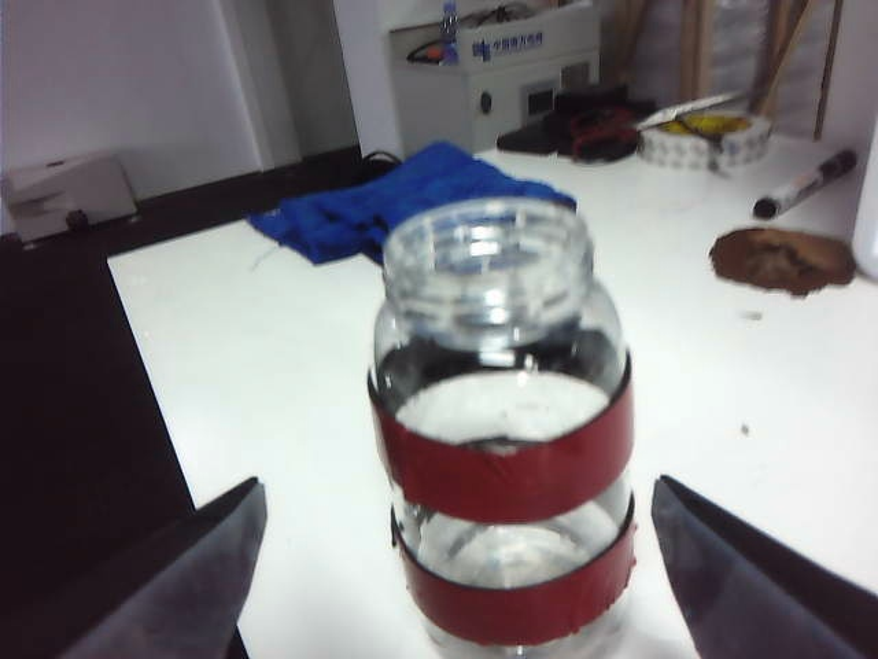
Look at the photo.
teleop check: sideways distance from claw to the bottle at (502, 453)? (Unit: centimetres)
right: 2.0 centimetres
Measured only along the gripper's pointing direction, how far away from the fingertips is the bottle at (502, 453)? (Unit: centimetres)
3.3 centimetres
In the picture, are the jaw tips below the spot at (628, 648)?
no
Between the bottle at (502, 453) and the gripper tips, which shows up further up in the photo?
the bottle at (502, 453)
